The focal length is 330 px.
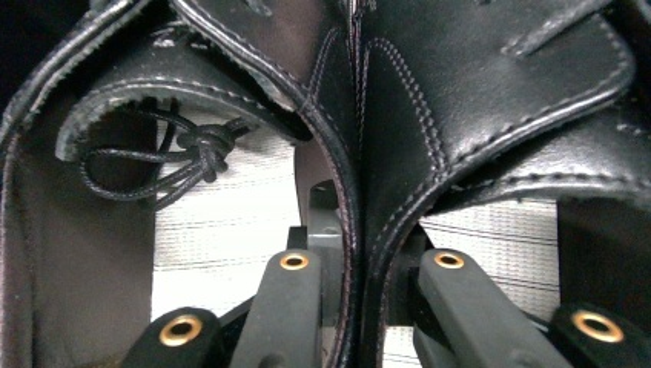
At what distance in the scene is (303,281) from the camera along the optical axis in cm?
6.6

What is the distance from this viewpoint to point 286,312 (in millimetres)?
58

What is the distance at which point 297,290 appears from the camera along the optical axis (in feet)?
0.21
